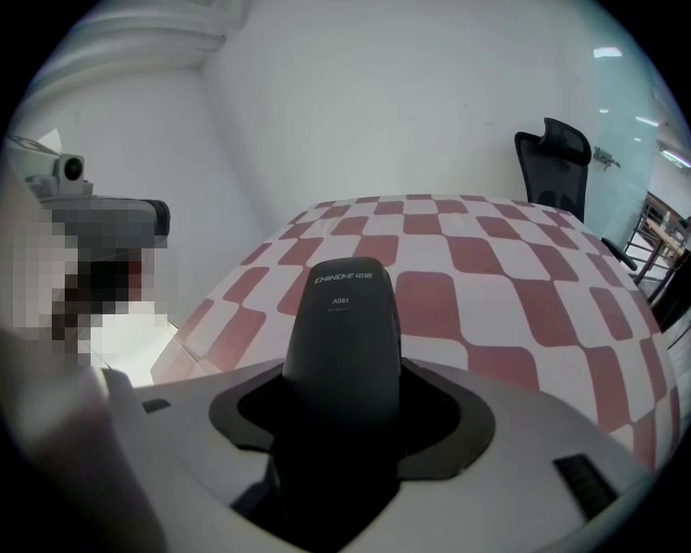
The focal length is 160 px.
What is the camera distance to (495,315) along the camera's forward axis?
0.393 ft

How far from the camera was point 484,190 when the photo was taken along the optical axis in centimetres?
67.6

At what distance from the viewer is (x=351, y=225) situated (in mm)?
320

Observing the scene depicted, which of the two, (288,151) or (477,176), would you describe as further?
(288,151)

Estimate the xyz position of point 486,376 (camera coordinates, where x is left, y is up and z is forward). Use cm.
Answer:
(-10.4, -7.5, 8.9)

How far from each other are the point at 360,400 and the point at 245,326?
6.95 inches

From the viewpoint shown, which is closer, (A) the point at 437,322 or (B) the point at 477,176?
(A) the point at 437,322

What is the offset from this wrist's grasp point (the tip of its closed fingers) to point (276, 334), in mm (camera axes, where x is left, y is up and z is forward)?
(69, -9, 56)

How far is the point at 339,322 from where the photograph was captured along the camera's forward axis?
0.275 ft

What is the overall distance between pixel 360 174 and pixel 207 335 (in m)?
0.98

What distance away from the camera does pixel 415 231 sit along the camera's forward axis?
253 millimetres

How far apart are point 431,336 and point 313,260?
0.633ft

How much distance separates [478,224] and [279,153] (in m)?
1.14

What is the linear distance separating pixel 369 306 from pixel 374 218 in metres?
0.27

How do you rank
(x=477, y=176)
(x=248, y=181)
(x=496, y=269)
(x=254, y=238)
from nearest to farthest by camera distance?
1. (x=496, y=269)
2. (x=477, y=176)
3. (x=248, y=181)
4. (x=254, y=238)

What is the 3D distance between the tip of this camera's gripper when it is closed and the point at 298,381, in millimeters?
38

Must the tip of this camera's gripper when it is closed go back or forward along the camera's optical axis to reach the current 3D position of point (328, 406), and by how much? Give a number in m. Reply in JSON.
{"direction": "back", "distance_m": 0.044}

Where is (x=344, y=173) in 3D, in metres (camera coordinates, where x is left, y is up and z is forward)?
(0.016, 0.605, 0.864)

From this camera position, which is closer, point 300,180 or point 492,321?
point 492,321

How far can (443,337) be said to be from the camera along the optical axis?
4.81 inches

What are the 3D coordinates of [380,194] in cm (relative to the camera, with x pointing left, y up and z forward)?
(-19.5, 48.3, 89.8)

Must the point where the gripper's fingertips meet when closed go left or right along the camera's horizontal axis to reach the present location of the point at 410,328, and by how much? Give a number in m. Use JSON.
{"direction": "right", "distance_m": 0.063}

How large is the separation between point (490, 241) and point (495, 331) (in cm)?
15.7

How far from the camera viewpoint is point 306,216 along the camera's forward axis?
0.43 m

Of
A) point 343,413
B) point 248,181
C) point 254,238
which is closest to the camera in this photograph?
point 343,413

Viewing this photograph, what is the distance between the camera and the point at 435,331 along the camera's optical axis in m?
0.13

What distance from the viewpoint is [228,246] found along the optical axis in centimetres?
105.1
